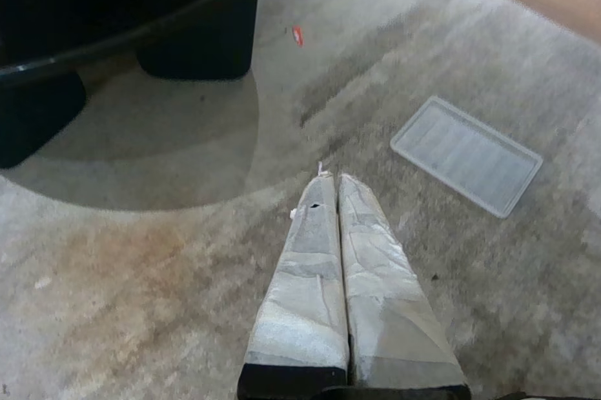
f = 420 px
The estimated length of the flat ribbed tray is 27.6 cm.
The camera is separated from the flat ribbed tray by 86.5 cm.
